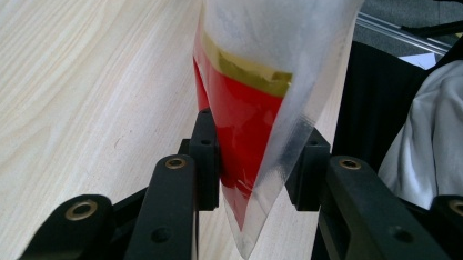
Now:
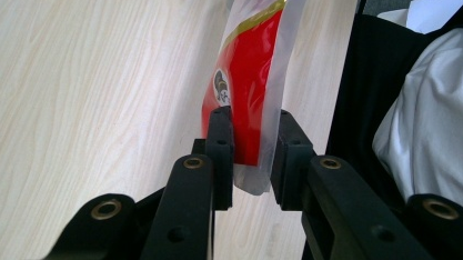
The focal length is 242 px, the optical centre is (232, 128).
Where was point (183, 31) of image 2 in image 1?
[149, 10]
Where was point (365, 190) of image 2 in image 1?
on the gripper
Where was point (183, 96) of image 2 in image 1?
[133, 84]
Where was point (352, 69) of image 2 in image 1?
[348, 92]
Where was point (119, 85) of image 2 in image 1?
[42, 59]
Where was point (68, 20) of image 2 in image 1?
out of view
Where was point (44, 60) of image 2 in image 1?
out of view
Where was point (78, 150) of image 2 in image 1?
out of view
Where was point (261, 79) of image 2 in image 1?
moved
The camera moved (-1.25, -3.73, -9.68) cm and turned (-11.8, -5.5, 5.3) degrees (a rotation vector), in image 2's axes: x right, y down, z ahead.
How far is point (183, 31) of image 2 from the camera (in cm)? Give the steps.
Same point in image 1: (149, 10)
Lens distortion: small
Corrected for the turn = (149, 10) rotated by (11.8, 5.5, -5.3) degrees = (151, -46)
Parallax in y = -46 - 31 = -77 px
Pixels from centre = -46 - 128 = -174 px
Depth = (focal length · move down - pixels from centre · move ahead) / parallax = (242 · (-3.73) - (-174) · (-9.68)) / (-77) = (-902.66 - 1684.32) / (-77) = -2586.98 / (-77) = 33.6 cm
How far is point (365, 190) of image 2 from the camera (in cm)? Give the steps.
Same point in image 1: it moves with the camera, so can't triangulate
Depth by eye ≈ 6.3 cm
